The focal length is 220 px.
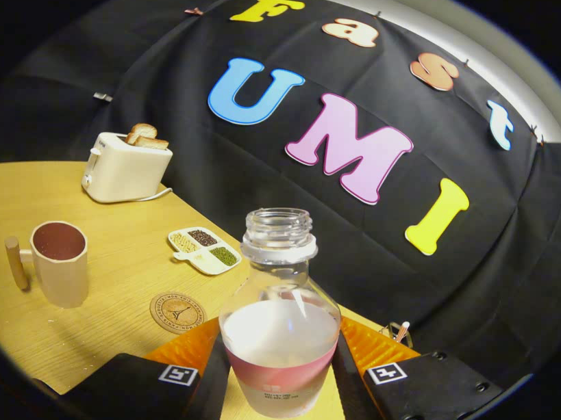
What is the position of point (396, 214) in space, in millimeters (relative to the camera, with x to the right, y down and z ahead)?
(378, 12, 662)

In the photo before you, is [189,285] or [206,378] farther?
[189,285]

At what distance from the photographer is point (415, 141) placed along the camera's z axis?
630 millimetres

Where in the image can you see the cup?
(60, 261)

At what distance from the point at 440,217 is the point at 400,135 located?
0.351 metres

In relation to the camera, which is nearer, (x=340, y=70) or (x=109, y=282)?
(x=109, y=282)

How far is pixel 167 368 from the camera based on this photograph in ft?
0.194

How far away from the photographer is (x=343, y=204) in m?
0.687

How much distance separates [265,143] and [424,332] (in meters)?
1.034

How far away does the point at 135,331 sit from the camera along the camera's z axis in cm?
20.7

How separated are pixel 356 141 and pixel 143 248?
0.681 m

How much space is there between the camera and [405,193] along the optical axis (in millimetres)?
652

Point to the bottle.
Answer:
(280,324)

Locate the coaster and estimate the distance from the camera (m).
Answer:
(177, 312), 0.284 m

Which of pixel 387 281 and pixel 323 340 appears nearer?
pixel 323 340

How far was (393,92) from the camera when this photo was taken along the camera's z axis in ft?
2.042

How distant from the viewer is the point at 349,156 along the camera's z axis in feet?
2.194

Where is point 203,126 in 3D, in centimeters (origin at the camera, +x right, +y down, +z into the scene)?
(-27.8, -35.2, 73.5)

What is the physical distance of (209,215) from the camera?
2.507 feet

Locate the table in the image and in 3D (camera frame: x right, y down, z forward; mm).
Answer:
[114, 297], at (-251, 144, 241)

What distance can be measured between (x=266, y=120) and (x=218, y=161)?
0.228m
